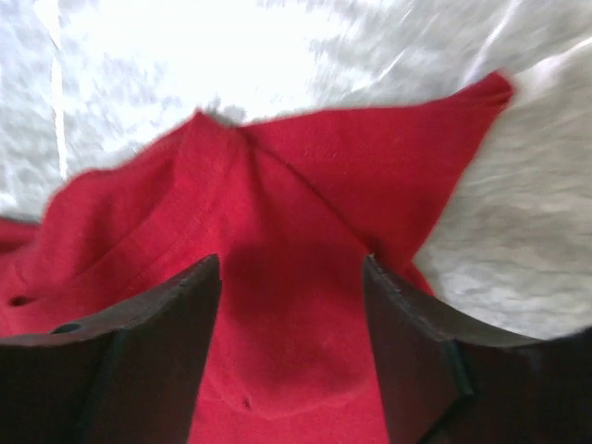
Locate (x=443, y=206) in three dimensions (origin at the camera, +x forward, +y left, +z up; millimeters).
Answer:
(162, -62, 6)

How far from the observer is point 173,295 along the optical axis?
10.0 centimetres

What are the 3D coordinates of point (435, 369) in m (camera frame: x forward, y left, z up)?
(0.069, -0.025, -0.028)

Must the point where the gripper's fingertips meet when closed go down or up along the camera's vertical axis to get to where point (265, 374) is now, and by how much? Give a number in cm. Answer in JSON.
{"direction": "down", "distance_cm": 5.0}

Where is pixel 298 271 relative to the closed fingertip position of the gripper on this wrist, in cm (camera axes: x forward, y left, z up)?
(1.5, -0.3, -0.5)

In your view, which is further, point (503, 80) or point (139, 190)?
point (139, 190)

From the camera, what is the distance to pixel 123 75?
7.17 inches

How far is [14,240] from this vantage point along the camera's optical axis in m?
0.216

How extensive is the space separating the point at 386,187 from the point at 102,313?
0.118 metres

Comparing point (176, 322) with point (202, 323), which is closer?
point (176, 322)

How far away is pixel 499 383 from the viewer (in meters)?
0.050

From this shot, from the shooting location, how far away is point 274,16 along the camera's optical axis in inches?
6.38

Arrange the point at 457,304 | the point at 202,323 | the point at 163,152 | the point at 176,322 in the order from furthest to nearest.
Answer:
the point at 457,304 > the point at 163,152 > the point at 202,323 > the point at 176,322

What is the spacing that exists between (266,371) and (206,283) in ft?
0.187

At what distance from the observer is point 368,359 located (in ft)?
0.532

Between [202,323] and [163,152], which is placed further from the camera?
[163,152]

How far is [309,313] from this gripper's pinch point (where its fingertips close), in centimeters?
2.8

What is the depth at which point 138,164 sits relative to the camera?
171 millimetres

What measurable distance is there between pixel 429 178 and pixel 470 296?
7.7 cm

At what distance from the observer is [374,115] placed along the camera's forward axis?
163 mm

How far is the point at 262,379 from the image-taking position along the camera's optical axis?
0.525 feet

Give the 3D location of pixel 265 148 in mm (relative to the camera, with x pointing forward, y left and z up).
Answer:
(170, 18, 34)

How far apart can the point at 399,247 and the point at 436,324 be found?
86 mm

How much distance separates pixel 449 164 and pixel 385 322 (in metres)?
0.079

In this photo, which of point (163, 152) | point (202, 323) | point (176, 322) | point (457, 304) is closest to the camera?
point (176, 322)

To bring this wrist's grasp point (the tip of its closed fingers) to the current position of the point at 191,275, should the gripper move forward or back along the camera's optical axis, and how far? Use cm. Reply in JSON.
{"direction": "back", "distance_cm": 3.0}

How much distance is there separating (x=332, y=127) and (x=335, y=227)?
46mm
